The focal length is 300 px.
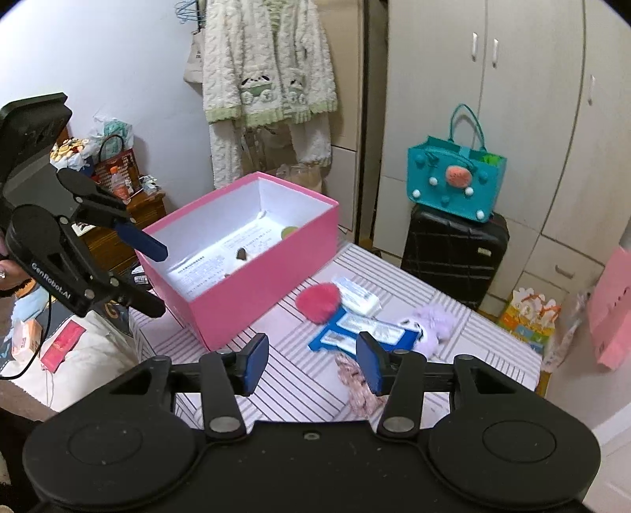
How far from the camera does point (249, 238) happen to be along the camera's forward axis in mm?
556

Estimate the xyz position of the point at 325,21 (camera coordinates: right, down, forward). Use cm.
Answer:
(5.9, -104.8, 88.9)

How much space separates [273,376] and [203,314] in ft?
0.381

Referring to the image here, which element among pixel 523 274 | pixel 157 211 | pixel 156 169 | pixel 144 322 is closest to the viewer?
pixel 144 322

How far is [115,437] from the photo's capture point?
0.047 meters

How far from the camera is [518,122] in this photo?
680 mm

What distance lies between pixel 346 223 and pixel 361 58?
834mm

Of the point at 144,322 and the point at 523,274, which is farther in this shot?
the point at 523,274

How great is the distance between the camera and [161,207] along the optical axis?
1108mm

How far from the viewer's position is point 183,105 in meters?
1.252

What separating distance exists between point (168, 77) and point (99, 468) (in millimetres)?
1612

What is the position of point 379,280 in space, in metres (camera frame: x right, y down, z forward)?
(0.112, 0.013, 0.474)

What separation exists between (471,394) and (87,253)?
0.699ft

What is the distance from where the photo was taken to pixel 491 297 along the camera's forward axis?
1.117 m

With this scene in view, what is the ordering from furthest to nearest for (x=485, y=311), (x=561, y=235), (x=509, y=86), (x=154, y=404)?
(x=485, y=311) > (x=561, y=235) > (x=509, y=86) > (x=154, y=404)

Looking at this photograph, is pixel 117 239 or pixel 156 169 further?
pixel 156 169

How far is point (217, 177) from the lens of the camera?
1064 mm

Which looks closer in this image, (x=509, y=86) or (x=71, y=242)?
(x=71, y=242)

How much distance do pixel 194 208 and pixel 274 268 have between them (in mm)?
198

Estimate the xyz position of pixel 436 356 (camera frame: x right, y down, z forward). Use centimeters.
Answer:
(17.0, 11.4, 36.3)

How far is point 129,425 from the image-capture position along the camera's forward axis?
0.053 metres

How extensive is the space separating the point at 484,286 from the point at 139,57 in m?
1.762

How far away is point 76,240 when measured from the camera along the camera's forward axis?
0.487 feet
